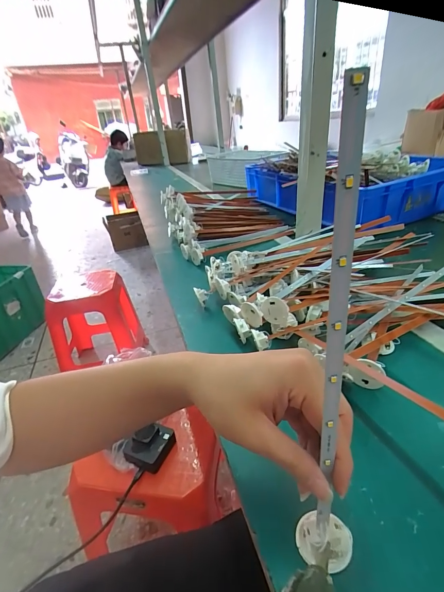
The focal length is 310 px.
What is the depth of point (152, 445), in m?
0.579
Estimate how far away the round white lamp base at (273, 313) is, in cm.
43.1
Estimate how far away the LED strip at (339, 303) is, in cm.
16.7
